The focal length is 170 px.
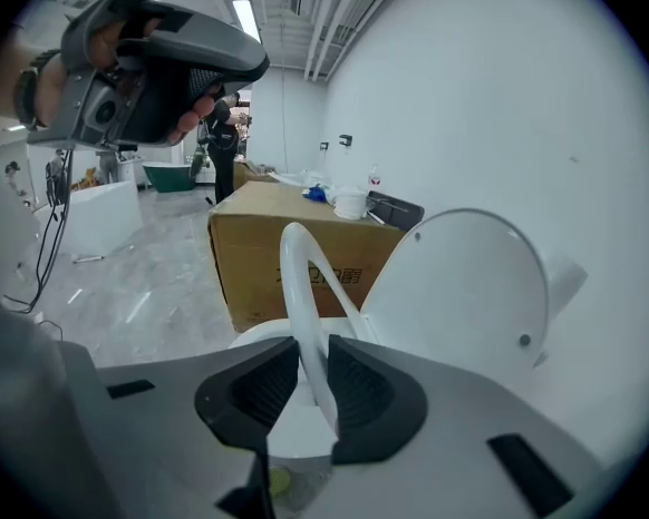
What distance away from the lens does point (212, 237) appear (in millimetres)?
499

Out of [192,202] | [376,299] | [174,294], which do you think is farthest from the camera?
[192,202]

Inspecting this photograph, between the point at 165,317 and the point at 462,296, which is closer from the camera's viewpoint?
the point at 462,296

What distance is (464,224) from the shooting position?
0.24 m

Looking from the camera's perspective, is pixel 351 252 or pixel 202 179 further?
pixel 202 179

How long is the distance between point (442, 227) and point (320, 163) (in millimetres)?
2946

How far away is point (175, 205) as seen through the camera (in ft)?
6.84

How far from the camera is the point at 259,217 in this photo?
48.7 centimetres

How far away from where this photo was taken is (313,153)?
123.45 inches

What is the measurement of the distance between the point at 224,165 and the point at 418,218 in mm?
2236

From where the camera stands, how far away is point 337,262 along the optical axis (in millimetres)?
643

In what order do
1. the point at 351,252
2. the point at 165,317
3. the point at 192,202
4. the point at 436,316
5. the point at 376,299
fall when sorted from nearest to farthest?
1. the point at 436,316
2. the point at 376,299
3. the point at 351,252
4. the point at 165,317
5. the point at 192,202

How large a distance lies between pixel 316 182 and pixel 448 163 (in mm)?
1658

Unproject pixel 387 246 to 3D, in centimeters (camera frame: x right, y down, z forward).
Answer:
(24.9, -5.0, 64.5)

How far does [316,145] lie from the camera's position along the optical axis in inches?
120.35

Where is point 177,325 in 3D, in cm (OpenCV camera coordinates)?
(-79.9, 36.8, 70.8)

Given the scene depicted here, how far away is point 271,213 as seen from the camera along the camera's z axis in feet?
1.67

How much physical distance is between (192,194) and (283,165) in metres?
1.96

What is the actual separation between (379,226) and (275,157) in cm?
343.4

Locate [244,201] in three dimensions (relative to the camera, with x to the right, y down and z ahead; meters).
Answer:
(-0.299, -0.221, 0.577)

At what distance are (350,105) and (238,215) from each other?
1913mm

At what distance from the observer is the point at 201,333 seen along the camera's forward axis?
0.72 meters

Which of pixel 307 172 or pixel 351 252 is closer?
pixel 351 252
